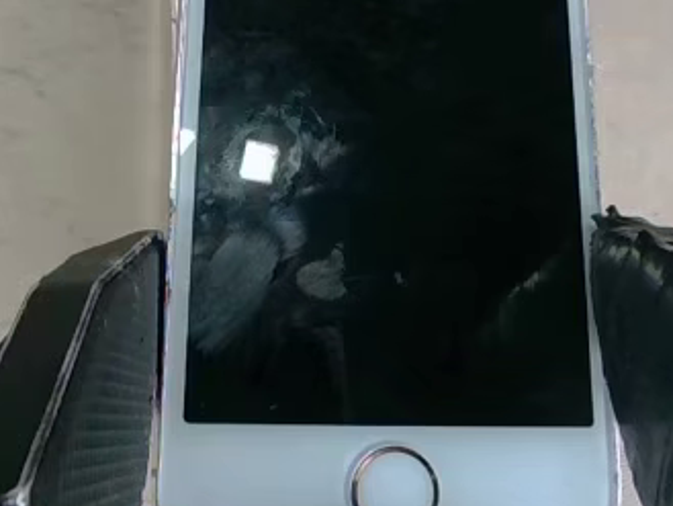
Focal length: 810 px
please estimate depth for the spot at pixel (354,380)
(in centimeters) Close to 9.8 cm.
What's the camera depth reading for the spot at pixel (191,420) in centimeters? Its depth is about 9.5 cm.
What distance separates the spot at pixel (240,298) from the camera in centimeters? Around 9.8 cm.
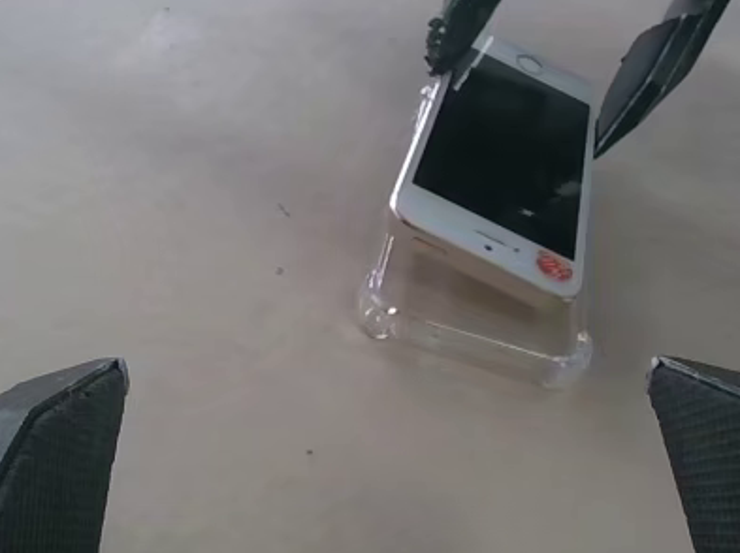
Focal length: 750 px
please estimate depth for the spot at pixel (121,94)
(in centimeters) Close to 23.7 cm.
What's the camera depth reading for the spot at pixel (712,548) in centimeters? Its depth is about 8.6 cm.
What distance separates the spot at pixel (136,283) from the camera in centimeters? Around 17.8 cm.
